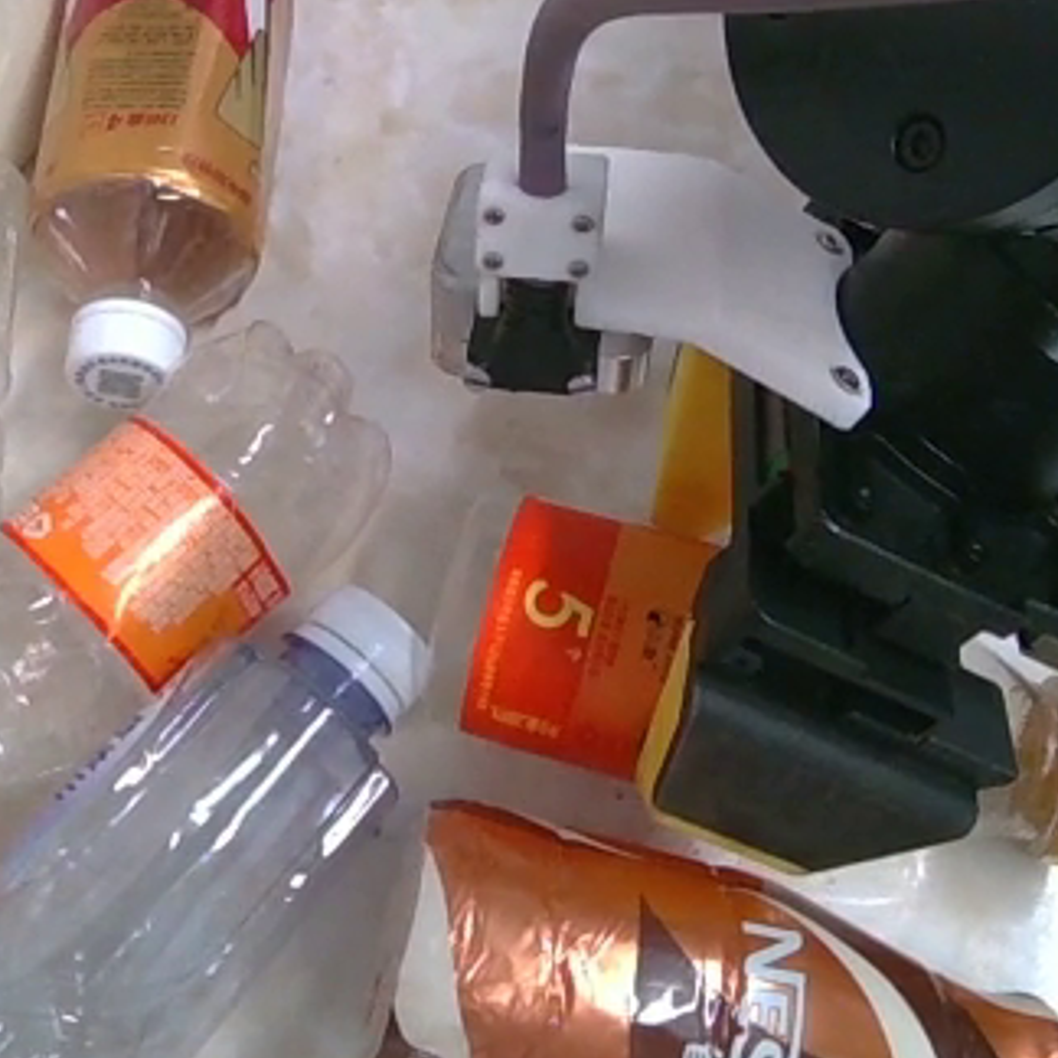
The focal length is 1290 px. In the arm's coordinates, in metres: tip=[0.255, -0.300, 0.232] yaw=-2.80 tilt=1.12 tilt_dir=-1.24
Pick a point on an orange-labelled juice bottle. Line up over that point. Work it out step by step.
Orange-labelled juice bottle: at (582, 618)
Spot straight below the gripper: below the image
Offset right in the image: about 0.025 m
Offset up in the image: about 0.096 m
Image right, in the arm's axes = (cos(yaw), sin(yaw)) = (cos(-2.80), sin(-2.80)) = (-0.942, -0.335)
Image up, in the arm's axes = (-sin(yaw), cos(yaw)) = (0.335, -0.942)
Move = offset right * image right + offset up * image up = 0.025 * (-0.942, -0.335) + 0.096 * (0.335, -0.942) = (0.009, -0.099) m
New position = tip + move = (0.255, -0.300) + (0.009, -0.099) = (0.264, -0.399) m
Distance to move = sqrt(0.009^2 + (-0.099)^2) = 0.099 m
Already lined up (within 0.02 m)? 0.099 >= 0.02, so no
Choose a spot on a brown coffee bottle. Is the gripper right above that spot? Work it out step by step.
Brown coffee bottle: at (762, 1010)
Spot straight below the gripper: below the image
Offset right in the image: about 0.054 m
Offset up in the image: about 0.021 m
Image right, in the arm's axes = (cos(yaw), sin(yaw)) = (cos(-2.80), sin(-2.80)) = (-0.942, -0.335)
Image up, in the arm's axes = (-sin(yaw), cos(yaw)) = (0.335, -0.942)
Move = offset right * image right + offset up * image up = 0.054 * (-0.942, -0.335) + 0.021 * (0.335, -0.942) = (-0.044, -0.038) m
New position = tip + move = (0.255, -0.300) + (-0.044, -0.038) = (0.211, -0.338) m
Distance to move = sqrt((-0.044)^2 + (-0.038)^2) = 0.058 m
Lined up (within 0.02 m)? 0.058 >= 0.02, so no
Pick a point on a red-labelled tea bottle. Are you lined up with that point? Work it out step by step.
Red-labelled tea bottle: at (158, 63)
Spot straight below the gripper: below the image
Offset right in the image: about -0.091 m
Offset up in the image: about 0.263 m
Image right, in the arm's axes = (cos(yaw), sin(yaw)) = (cos(-2.80), sin(-2.80)) = (-0.942, -0.335)
Image up, in the arm's axes = (-sin(yaw), cos(yaw)) = (0.335, -0.942)
Move = offset right * image right + offset up * image up = -0.091 * (-0.942, -0.335) + 0.263 * (0.335, -0.942) = (0.174, -0.217) m
New position = tip + move = (0.255, -0.300) + (0.174, -0.217) = (0.429, -0.517) m
Distance to move = sqrt(0.174^2 + (-0.217)^2) = 0.278 m
Lined up (within 0.02 m)? 0.278 >= 0.02, so no
